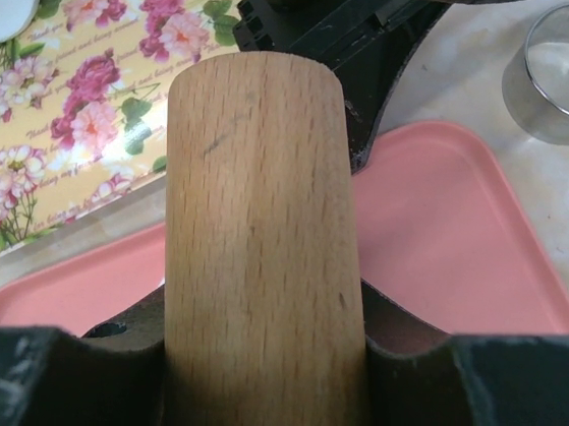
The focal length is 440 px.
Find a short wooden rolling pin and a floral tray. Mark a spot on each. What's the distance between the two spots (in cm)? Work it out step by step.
Short wooden rolling pin: at (264, 326), depth ≈ 6.6 cm
Floral tray: at (37, 110), depth ≈ 28.1 cm
Gap in the image plane ≈ 17.0 cm
Depth gap = 28.1 − 6.6 = 21.5 cm
Distance = √(gap in the image plane² + depth gap²) = √(17.0² + 21.5²) = 27.4 cm
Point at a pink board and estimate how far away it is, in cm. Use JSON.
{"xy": [453, 257], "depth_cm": 23.6}
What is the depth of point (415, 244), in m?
0.239
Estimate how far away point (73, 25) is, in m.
0.292
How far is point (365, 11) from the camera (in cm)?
15.8
